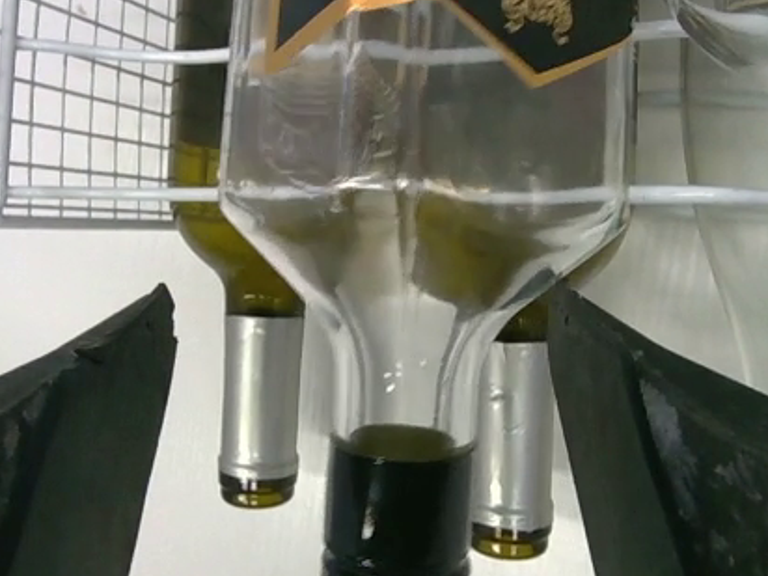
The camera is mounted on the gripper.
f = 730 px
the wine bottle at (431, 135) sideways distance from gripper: 1.3 cm to the right
